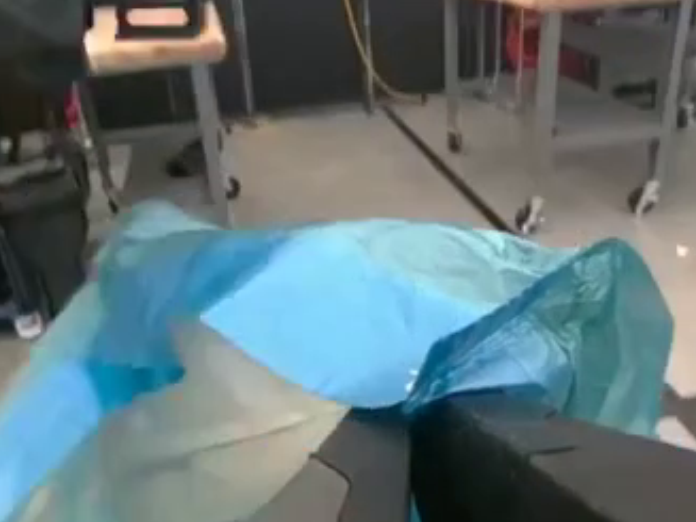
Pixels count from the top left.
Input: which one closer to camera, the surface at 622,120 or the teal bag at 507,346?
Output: The teal bag at 507,346 is nearer.
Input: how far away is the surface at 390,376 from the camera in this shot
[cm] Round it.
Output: That's 10cm.
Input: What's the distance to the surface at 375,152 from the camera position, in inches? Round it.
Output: Estimated at 166in.
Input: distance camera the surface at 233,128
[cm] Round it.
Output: About 490cm from the camera.
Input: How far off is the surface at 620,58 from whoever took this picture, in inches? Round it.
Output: Somewhere near 144in.
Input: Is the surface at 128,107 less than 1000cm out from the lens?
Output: yep
